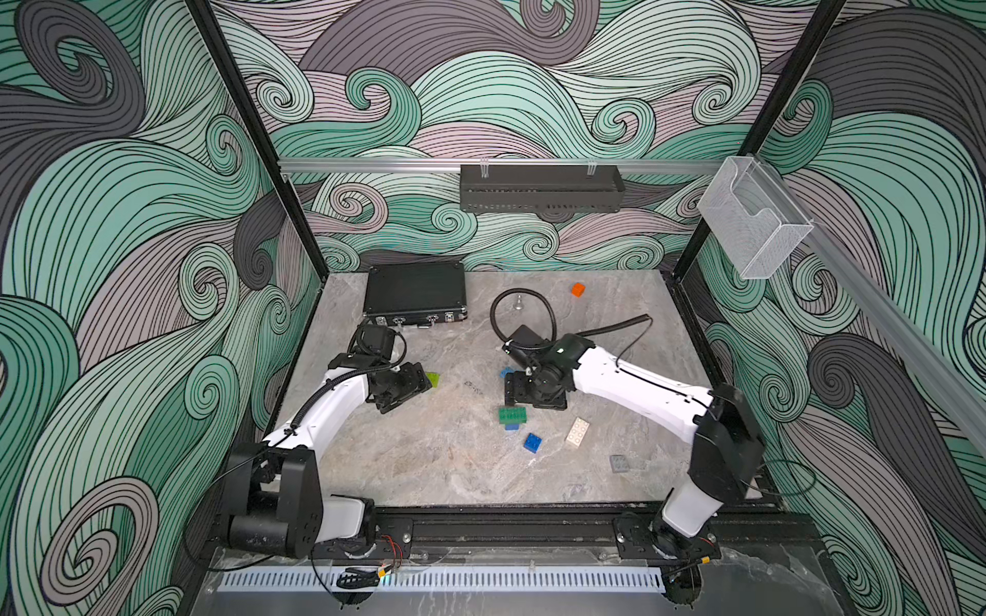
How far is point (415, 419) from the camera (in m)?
0.917
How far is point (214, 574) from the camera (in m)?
0.709
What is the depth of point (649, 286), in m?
1.212
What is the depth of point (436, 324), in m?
1.090
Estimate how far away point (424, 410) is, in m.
0.934
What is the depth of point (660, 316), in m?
1.132
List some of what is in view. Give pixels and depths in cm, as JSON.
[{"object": "white lego brick", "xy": [579, 428], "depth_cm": 88.4}, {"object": "dark green lego brick", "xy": [507, 416], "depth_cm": 86.6}, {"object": "white slotted cable duct", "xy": [235, 579], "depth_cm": 70.9}, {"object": "black hard case", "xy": [441, 294], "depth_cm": 110.5}, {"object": "grey lego plate", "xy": [619, 463], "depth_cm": 83.1}, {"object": "blue lego brick", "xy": [532, 442], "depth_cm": 86.1}]
